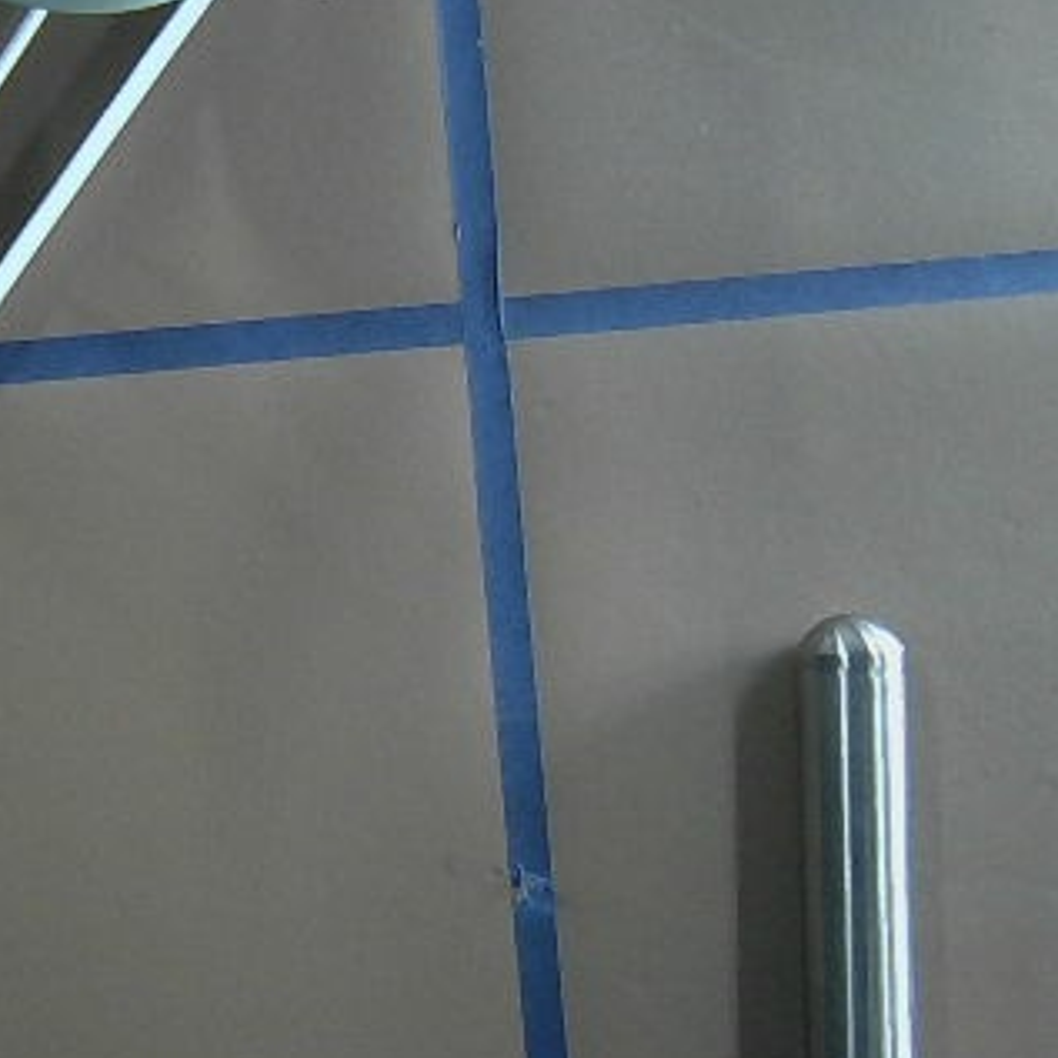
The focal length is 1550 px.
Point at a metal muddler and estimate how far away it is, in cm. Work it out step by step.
Position in the image: (859, 932)
Edge pixels: (808, 1021), (912, 1020)
Span in the image = sqrt((912 - 808)**2 + (1021 - 1020)**2) = 104 px
Physical span ~ 2.3 cm
Distance from the camera = focal length * physical span / span in the image = 1550 * 2.3 / 104 = 34.3 cm
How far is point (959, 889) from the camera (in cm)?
36.9
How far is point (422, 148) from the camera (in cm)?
35.7
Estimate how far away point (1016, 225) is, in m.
0.36
